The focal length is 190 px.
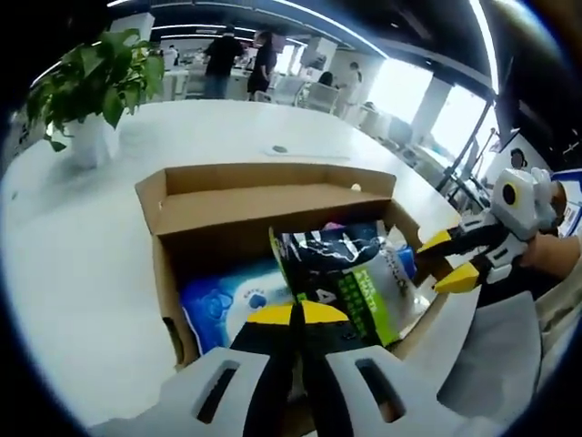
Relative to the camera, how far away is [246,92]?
2.399 m

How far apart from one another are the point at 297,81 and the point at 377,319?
9.240 ft

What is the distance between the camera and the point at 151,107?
538 millimetres

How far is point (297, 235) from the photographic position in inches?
6.00

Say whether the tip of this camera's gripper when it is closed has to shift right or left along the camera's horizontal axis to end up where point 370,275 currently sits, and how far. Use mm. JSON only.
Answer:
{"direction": "right", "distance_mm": 65}

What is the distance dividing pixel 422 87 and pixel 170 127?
5536mm

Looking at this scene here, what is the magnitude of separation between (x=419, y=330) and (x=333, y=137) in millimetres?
733

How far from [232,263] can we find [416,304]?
0.190 meters

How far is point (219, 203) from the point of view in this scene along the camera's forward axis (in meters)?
0.192

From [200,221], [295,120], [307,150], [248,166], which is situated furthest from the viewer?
[295,120]

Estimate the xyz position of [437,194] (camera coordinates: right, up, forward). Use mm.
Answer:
(623, 101, 688)

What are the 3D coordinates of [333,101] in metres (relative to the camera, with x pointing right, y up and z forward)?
(0.591, 1.943, 2.782)

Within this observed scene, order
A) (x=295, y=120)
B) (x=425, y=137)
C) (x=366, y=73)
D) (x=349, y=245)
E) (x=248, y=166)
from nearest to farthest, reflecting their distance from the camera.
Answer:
1. (x=349, y=245)
2. (x=248, y=166)
3. (x=295, y=120)
4. (x=425, y=137)
5. (x=366, y=73)

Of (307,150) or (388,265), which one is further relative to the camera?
(307,150)

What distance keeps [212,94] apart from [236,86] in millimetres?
425

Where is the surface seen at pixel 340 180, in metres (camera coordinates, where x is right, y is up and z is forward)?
(0.080, 0.068, 0.351)

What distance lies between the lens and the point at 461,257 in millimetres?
388

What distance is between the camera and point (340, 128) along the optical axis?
88.1 cm

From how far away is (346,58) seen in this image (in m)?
4.516

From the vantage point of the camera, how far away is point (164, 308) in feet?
0.264

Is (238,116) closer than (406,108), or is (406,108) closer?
(238,116)

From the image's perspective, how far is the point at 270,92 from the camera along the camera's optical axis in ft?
7.180

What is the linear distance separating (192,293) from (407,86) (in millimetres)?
5819

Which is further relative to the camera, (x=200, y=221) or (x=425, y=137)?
(x=425, y=137)

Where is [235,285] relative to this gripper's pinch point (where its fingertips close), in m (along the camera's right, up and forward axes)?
(-0.057, -0.013, 0.042)

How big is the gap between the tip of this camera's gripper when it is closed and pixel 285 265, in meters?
0.020

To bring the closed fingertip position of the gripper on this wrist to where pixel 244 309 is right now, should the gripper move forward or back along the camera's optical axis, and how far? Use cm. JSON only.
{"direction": "forward", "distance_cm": 2.7}
